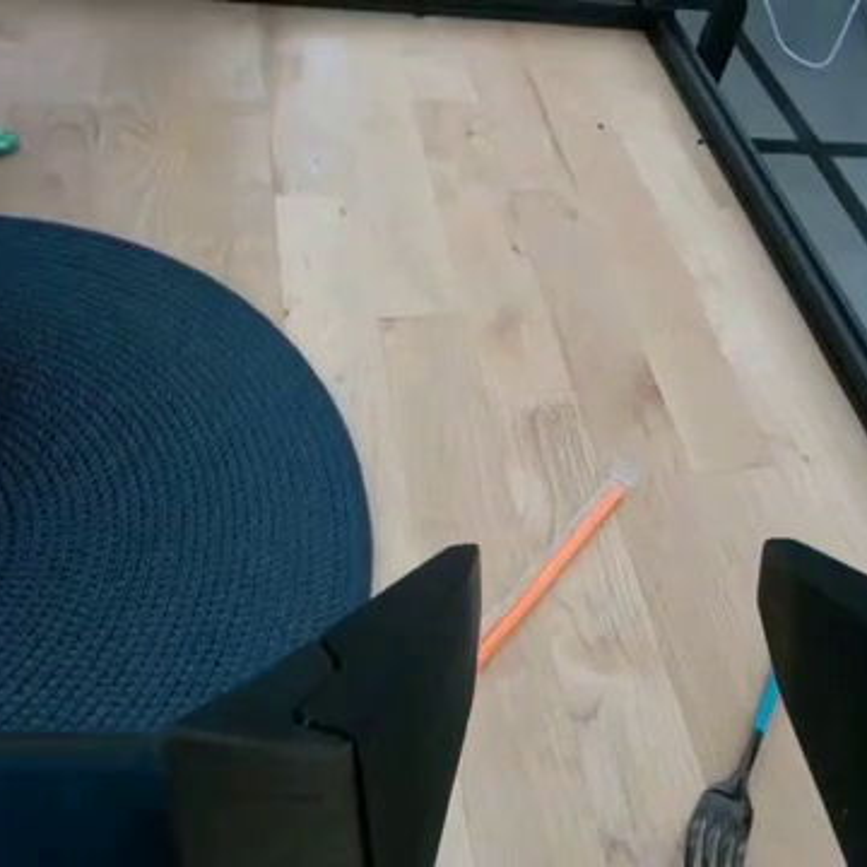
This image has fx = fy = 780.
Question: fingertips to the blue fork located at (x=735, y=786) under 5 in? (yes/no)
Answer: No.

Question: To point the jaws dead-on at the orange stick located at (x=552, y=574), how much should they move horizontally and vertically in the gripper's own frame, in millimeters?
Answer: Move 7 mm left and 120 mm down.

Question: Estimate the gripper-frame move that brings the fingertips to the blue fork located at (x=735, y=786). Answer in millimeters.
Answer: Move 65 mm right, 179 mm down and 141 mm forward.

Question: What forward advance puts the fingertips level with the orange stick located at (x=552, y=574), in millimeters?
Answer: Something like 203 mm.

